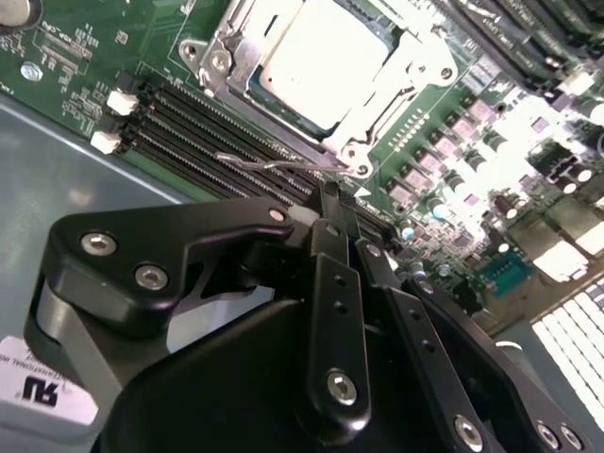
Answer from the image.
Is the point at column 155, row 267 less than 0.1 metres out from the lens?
Yes.

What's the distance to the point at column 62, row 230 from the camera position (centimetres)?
I'd say 7.2 centimetres.

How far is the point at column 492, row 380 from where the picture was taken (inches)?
Its depth is about 3.6 inches.

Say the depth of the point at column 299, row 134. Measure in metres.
Roughly 0.171 metres.

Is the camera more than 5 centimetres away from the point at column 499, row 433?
Yes.

